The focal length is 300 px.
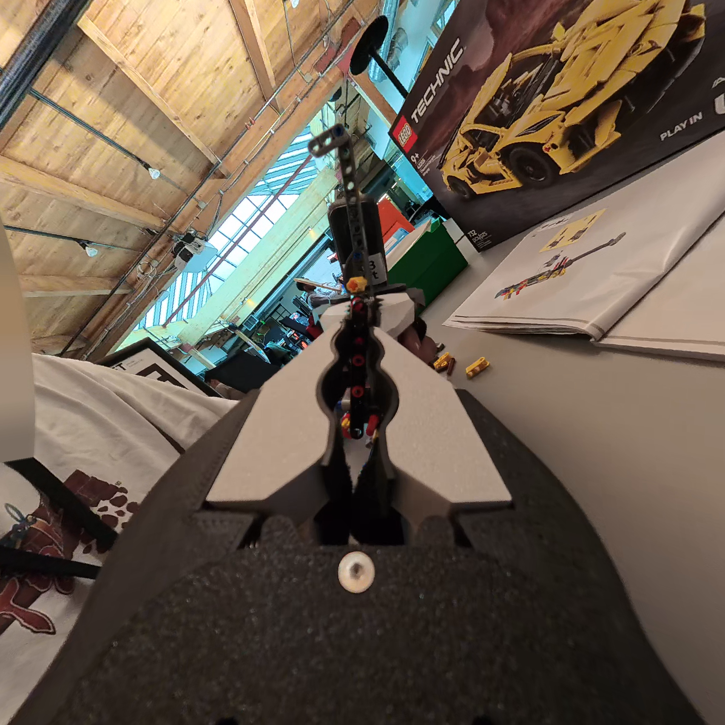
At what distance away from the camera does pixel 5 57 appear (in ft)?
6.600

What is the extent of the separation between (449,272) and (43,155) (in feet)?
13.320

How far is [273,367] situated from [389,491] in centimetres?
173.9

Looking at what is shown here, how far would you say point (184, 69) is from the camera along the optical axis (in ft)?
10.311

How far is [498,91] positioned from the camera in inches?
14.26

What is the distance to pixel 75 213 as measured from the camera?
339.0 centimetres

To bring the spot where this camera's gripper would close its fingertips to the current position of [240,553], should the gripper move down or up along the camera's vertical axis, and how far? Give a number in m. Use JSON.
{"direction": "down", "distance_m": 0.048}

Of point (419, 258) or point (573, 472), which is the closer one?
point (573, 472)

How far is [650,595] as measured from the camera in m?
0.108

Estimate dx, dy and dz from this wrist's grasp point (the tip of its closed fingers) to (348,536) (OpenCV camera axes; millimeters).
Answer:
(-9, 134, 57)

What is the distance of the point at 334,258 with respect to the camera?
12.203 ft

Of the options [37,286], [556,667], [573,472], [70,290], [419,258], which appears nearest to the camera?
[556,667]

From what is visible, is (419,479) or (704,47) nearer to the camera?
(419,479)

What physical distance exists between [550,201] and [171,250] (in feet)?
18.193

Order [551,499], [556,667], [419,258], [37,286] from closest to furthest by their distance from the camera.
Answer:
1. [556,667]
2. [551,499]
3. [419,258]
4. [37,286]

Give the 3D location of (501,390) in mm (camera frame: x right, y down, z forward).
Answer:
(114, 23, 249)

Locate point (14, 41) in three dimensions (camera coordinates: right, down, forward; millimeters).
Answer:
(-2292, -2113, 2003)

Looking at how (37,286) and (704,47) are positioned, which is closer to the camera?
(704,47)

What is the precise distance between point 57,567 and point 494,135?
2.081 feet

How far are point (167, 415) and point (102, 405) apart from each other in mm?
73

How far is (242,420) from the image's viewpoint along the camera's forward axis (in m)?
0.084

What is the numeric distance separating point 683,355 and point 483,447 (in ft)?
0.523

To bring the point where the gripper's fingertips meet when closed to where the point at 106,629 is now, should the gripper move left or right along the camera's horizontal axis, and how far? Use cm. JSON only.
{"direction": "left", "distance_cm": 3.8}

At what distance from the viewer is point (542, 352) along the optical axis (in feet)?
0.799

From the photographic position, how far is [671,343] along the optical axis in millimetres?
163

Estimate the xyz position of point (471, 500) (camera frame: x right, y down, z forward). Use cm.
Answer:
(2.3, 2.9, 6.4)

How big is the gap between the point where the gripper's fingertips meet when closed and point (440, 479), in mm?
95
